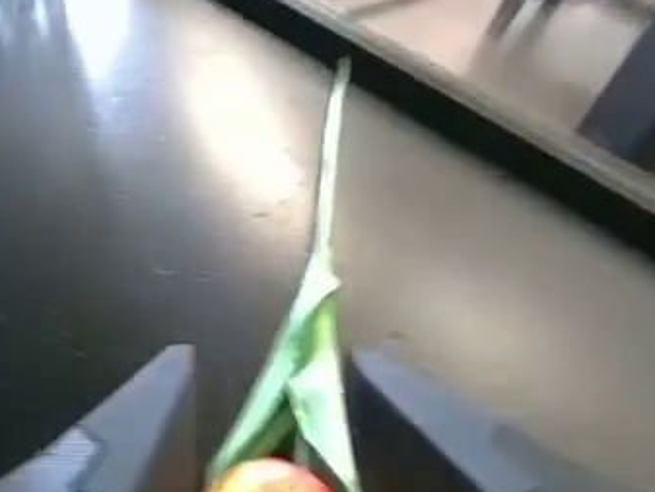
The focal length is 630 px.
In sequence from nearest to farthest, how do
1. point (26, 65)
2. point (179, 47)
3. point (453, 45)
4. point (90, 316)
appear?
point (90, 316)
point (26, 65)
point (179, 47)
point (453, 45)

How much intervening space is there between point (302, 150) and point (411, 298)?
0.10 metres

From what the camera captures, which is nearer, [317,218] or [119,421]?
[119,421]

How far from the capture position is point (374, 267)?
27.1 cm

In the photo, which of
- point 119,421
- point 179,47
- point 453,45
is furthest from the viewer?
point 453,45

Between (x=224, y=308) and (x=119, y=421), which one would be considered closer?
(x=119, y=421)

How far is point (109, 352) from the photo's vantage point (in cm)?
20.1

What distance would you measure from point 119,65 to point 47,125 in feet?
0.23

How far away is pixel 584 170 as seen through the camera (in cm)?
34.4

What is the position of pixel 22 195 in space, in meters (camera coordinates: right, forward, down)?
(-0.123, 0.239, -0.021)

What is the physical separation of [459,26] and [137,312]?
2.70 metres

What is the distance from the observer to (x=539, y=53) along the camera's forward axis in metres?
2.70

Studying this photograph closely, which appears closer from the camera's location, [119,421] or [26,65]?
[119,421]

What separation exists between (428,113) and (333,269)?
14.2 cm

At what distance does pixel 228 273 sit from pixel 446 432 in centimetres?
17.5

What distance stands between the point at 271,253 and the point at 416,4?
2693mm

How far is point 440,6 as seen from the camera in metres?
2.78

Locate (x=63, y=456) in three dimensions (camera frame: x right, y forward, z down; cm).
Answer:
(-2.8, 6.2, 2.2)

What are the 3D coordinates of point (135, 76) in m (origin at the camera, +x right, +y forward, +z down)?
(-0.102, 0.324, -0.089)

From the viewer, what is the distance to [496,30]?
2.76 meters

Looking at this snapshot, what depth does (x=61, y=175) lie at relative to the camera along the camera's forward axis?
0.832ft

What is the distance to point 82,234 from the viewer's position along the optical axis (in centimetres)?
23.4

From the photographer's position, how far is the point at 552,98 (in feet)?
7.96
